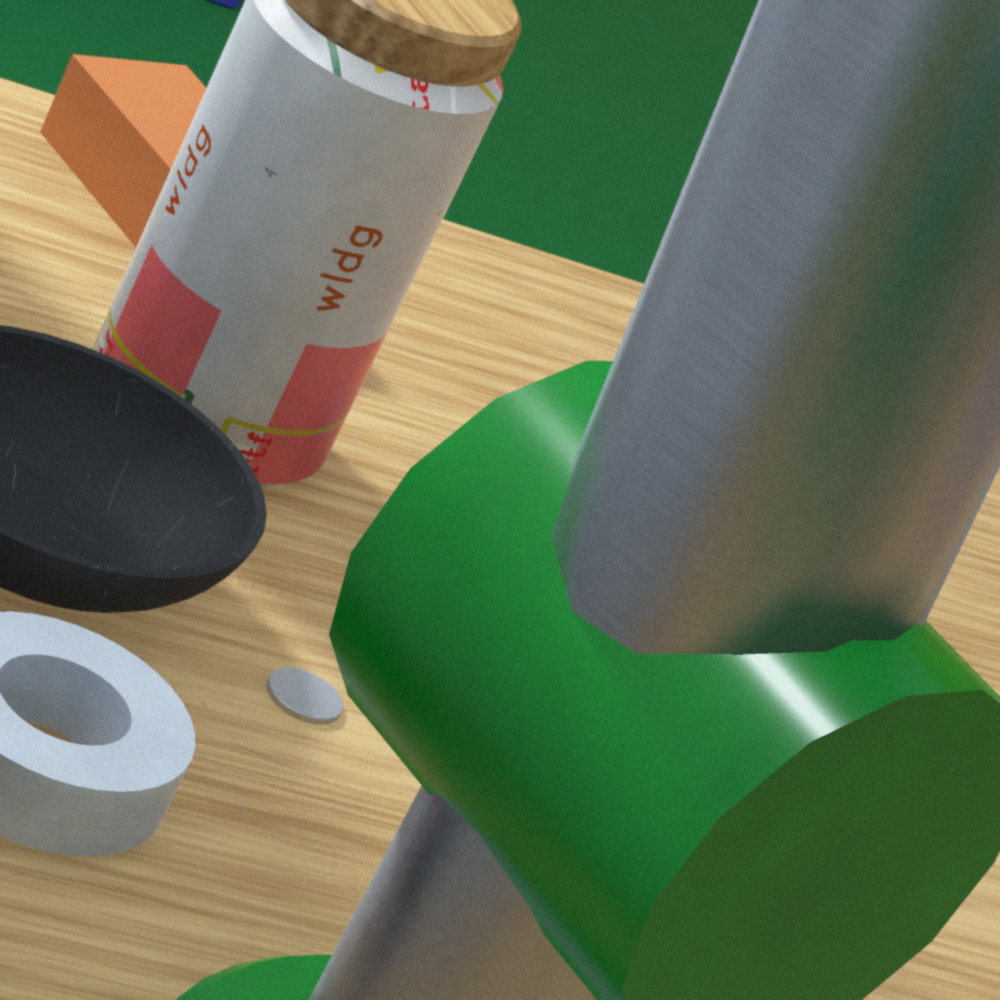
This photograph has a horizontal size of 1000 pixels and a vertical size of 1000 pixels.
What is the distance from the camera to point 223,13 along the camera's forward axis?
3046 mm

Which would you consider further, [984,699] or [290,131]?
[290,131]

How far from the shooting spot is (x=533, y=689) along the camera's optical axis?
2.158 feet

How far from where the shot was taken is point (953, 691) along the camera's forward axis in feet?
2.122

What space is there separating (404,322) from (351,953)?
433 mm

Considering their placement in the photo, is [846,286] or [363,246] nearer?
[846,286]

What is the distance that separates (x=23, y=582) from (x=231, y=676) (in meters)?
0.066

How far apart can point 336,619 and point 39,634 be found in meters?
0.178

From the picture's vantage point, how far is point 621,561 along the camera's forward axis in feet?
2.123

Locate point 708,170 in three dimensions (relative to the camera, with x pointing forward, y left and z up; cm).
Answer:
(62.2, -3.5, 5.5)

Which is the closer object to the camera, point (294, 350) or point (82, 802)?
point (82, 802)

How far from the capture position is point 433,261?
116.8cm

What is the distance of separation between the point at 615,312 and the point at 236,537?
11.55 inches

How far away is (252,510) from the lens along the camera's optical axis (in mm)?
929

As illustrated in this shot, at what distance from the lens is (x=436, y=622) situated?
67.4 cm

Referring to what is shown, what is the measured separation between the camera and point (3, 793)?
32.25 inches

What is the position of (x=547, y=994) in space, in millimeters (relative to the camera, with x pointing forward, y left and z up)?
(684, -9, -90)
